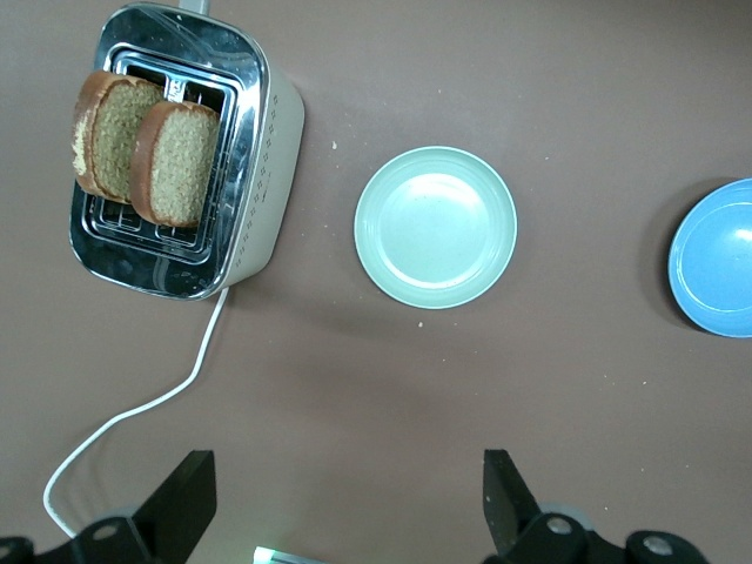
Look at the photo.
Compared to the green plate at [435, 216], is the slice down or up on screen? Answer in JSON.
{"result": "up"}
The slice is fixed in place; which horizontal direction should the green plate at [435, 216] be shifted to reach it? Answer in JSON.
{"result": "left"}
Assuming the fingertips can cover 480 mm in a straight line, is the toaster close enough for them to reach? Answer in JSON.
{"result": true}
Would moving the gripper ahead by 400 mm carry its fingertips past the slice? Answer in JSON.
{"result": true}
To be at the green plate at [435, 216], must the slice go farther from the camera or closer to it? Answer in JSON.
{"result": "farther"}
